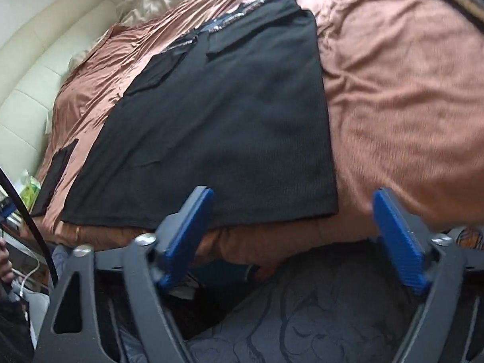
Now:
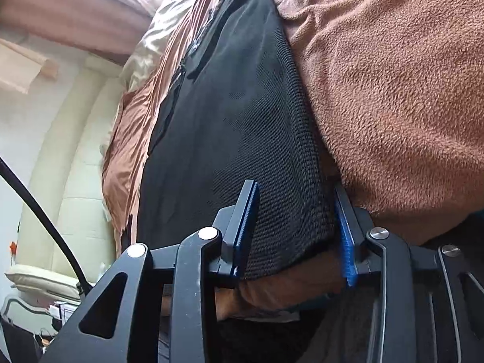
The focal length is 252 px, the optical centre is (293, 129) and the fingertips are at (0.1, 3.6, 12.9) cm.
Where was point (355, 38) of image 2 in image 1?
[367, 113]
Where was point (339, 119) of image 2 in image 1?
[340, 155]
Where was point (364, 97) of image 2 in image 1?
[360, 149]
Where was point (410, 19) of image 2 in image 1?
[401, 120]
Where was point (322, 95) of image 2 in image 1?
[337, 136]
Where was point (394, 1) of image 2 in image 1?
[398, 105]
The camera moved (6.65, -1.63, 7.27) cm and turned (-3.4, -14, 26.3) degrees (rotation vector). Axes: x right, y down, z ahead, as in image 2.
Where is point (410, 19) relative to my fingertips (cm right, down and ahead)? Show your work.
Same point in image 1: (401, 120)
Lens distortion: too large to triangulate
Depth ≈ 11.8 cm
Right of the camera ≈ 6.4 cm
Down from the camera ≈ -6.0 cm
From the fingertips = (right, down, depth) - fingertips = (6.4, -6.0, 11.8) - (0.1, 3.6, 12.9) = (6.3, -9.6, -1.1) cm
Between the fingers? no
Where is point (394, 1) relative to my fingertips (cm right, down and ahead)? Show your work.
Same point in image 1: (398, 105)
Lens distortion: too large to triangulate
Depth ≈ 12.8 cm
Right of the camera ≈ 6.0 cm
Down from the camera ≈ -7.7 cm
From the fingertips = (right, down, depth) - fingertips = (6.0, -7.7, 12.8) - (0.1, 3.6, 12.9) = (5.9, -11.3, -0.1) cm
Between the fingers? no
